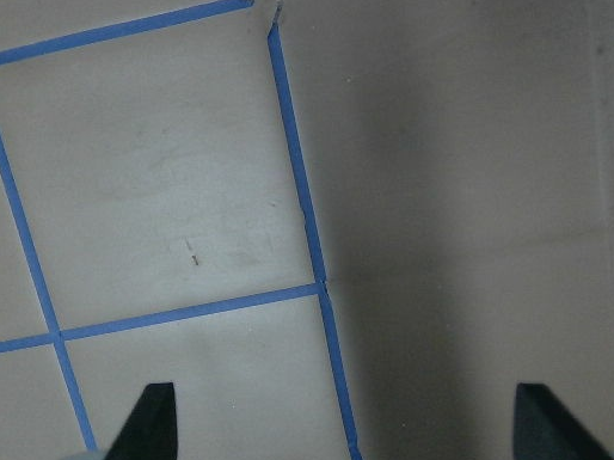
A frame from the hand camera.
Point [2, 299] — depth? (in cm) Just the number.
47.5
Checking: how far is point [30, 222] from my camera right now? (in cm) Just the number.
45.9
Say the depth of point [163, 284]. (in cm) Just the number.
47.1
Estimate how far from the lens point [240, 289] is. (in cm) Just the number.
47.1
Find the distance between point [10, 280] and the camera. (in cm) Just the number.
47.1
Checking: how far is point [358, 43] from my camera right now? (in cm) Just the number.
42.3
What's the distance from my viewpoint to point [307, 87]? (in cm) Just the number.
43.1
